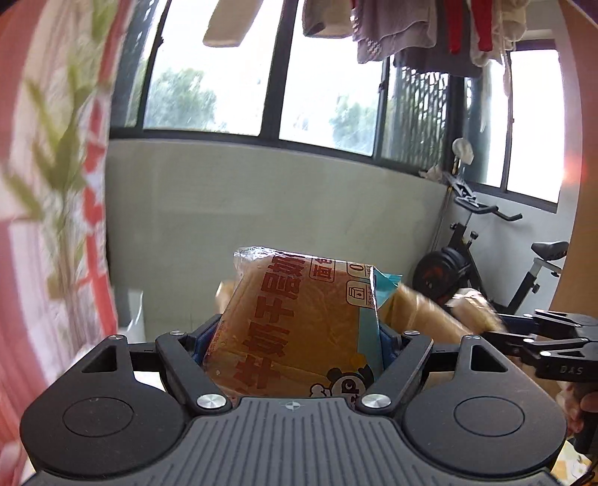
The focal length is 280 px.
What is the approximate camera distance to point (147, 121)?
123.4 cm

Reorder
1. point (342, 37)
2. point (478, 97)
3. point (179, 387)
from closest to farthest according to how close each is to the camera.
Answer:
1. point (179, 387)
2. point (342, 37)
3. point (478, 97)

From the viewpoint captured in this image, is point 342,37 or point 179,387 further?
point 342,37

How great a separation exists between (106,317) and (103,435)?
77.8 cm

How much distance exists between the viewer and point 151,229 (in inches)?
49.95

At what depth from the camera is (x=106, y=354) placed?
7.8cm

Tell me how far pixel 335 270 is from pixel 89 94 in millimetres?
652

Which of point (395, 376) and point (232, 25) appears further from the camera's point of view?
point (232, 25)

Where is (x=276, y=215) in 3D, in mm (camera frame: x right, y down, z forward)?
(-86, -200, 1482)

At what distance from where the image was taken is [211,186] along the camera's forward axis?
4.322ft

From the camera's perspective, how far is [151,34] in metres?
1.05

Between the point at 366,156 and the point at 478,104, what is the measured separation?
1.16m

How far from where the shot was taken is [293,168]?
1.43 metres

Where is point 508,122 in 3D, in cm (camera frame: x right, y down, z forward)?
(151.1, -91.9, 135.7)

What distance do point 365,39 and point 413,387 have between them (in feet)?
5.02

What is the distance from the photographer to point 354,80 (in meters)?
1.52

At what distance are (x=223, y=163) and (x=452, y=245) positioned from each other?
141.8 centimetres

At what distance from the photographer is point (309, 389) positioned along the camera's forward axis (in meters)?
0.10

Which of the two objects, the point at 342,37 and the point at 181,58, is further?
the point at 181,58

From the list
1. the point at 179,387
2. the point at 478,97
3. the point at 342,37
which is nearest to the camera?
the point at 179,387

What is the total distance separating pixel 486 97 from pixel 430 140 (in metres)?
0.63

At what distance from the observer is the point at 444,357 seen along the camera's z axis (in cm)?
8.6

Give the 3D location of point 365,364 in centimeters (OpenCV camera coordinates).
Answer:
(2.9, 4.4, 10.3)
